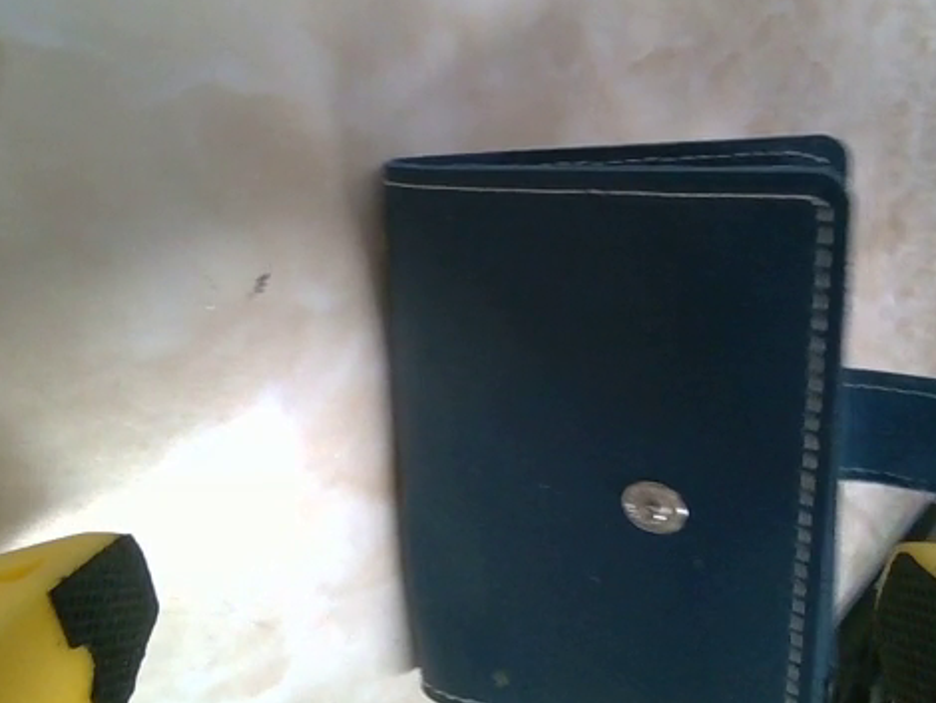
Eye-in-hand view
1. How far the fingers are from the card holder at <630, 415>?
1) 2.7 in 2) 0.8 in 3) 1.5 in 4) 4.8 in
3)
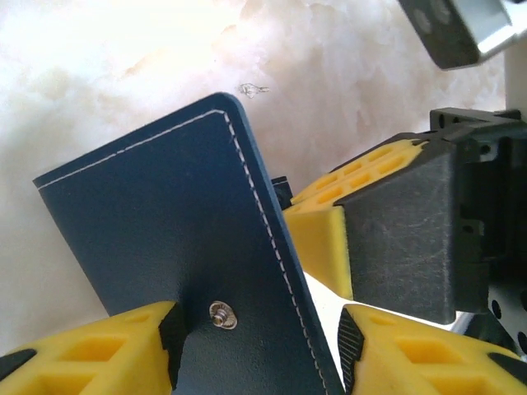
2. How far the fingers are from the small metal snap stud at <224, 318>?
0.5 in
